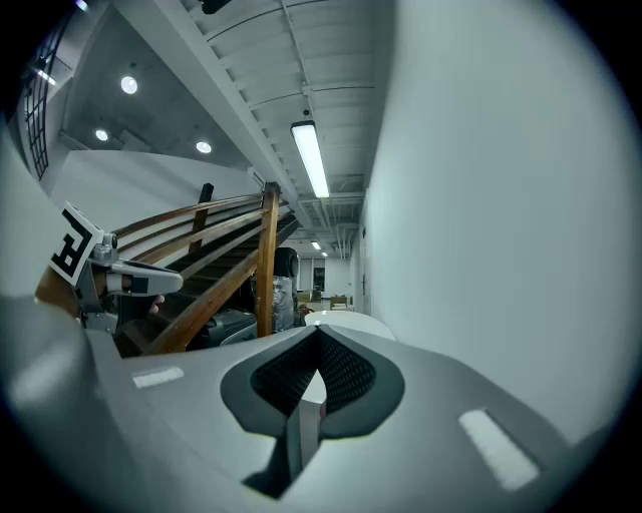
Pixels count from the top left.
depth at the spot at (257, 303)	163.7 centimetres
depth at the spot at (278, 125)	119.0 centimetres
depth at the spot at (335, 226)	314.0 centimetres
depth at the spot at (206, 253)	180.1 centimetres
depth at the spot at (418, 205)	53.3 centimetres
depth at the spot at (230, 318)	115.5 centimetres
